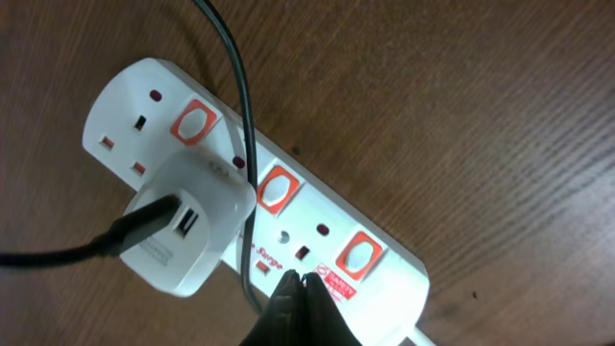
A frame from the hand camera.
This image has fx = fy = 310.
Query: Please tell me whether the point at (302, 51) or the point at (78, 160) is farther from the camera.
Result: the point at (78, 160)
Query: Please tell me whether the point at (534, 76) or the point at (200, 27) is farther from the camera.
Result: the point at (200, 27)
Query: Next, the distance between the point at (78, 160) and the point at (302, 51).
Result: 16.7 cm
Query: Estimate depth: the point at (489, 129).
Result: 15.7 cm
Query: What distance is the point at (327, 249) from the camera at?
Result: 16.0 cm
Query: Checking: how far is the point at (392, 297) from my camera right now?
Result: 15.9 cm
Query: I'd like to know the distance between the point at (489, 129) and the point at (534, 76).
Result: 3.1 cm
